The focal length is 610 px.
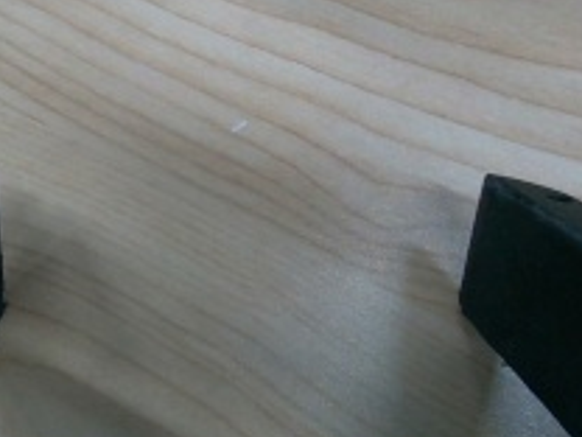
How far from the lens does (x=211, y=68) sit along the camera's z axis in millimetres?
122

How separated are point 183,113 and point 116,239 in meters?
0.03

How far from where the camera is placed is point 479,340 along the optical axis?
0.11m

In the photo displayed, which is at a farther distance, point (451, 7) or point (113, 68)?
point (451, 7)

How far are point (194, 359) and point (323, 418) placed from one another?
0.02 m

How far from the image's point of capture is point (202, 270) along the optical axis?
0.341ft

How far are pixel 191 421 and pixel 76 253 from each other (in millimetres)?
34

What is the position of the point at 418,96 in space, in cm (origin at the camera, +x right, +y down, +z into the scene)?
(2.5, -2.4, 12.7)

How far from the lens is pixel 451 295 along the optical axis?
4.32 inches

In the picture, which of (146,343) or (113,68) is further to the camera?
(113,68)

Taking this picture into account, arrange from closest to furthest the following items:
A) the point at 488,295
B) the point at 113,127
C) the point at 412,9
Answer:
1. the point at 488,295
2. the point at 113,127
3. the point at 412,9

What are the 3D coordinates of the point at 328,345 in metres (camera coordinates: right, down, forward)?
(0.005, 0.020, 0.102)

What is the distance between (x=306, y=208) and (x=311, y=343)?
24mm

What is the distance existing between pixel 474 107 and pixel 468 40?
1.7 cm

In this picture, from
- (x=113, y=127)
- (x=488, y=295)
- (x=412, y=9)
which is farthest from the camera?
(x=412, y=9)

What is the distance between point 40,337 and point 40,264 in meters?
0.01

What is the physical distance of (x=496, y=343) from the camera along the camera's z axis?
3.83 inches

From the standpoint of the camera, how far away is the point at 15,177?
0.344 ft

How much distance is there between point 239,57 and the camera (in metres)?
0.12

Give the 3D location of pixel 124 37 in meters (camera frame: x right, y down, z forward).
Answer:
(-0.035, -0.038, 0.122)

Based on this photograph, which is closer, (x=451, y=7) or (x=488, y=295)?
(x=488, y=295)

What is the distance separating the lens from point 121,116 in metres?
0.11

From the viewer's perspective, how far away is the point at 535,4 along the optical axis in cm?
14.3
